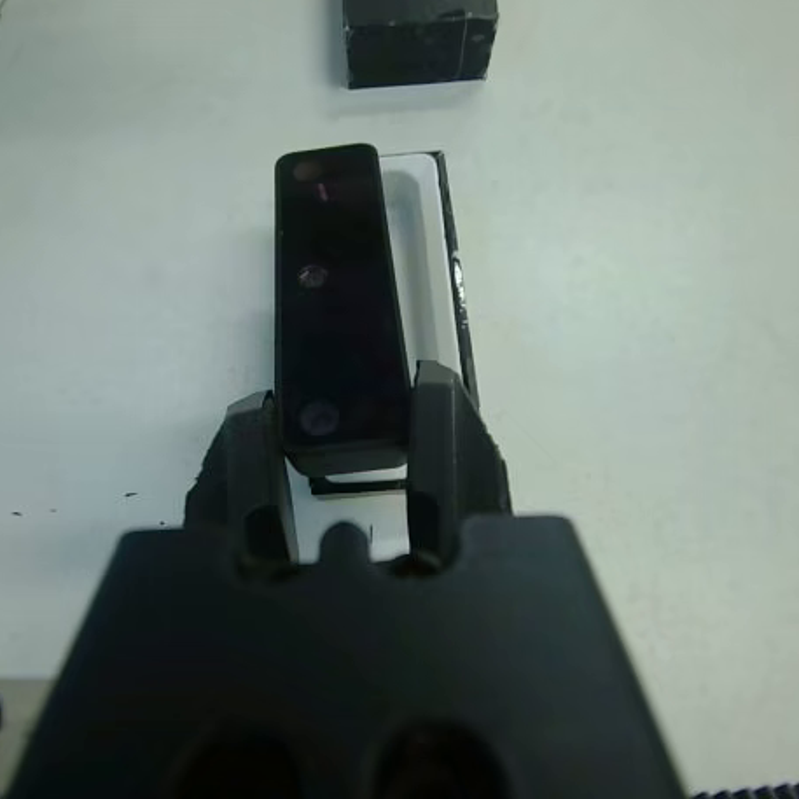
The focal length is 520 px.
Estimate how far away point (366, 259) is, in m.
0.130
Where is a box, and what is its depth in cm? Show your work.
Location: (418, 16)
Endpoints: (345, 24), (497, 19)
Size in the image = sqrt((497 - 345)^2 + (24 - 19)^2) = 152 px
True size: about 5.1 cm
Depth = focal length * true size / size in the image = 520 * 5.1 / 152 = 17.4 cm
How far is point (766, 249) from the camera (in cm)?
17.3
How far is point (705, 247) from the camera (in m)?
0.174
